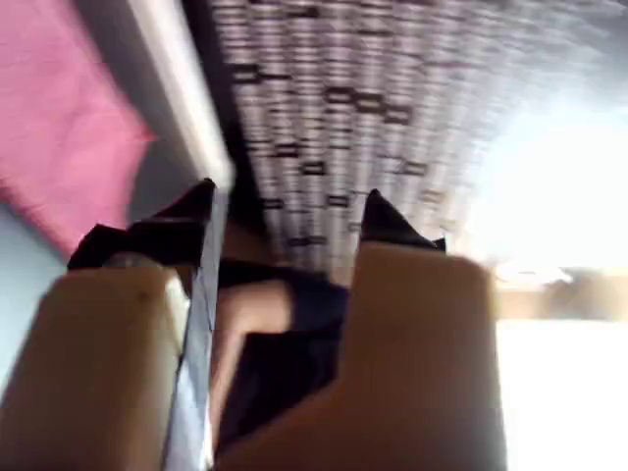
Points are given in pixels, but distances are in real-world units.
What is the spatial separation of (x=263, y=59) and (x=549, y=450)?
3.696ft

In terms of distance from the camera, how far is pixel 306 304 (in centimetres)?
103.9

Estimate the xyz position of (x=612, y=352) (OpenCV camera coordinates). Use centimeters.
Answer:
(74.0, 25.4, 119.2)

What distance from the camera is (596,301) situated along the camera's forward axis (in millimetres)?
1194

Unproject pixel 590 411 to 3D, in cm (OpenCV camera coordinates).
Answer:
(69.8, 39.7, 121.1)

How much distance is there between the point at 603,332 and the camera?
1.19m

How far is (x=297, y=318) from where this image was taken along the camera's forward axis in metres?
1.02

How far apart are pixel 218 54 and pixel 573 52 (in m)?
0.44

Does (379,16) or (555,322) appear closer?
(379,16)

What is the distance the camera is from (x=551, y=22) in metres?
0.57

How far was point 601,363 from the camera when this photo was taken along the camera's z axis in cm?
120.0

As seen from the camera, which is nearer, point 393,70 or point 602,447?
point 393,70

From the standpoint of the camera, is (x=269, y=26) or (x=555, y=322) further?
(x=555, y=322)

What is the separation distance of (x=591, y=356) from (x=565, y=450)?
0.772 feet

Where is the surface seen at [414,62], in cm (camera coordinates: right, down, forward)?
(15.6, -23.6, 67.0)

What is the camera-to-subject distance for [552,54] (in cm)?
61.1

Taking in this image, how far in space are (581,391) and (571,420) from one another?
75mm

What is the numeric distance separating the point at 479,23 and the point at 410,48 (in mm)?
87

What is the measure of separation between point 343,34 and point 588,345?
0.98 m

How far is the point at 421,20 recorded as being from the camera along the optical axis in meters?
0.61

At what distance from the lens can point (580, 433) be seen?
121.6 cm
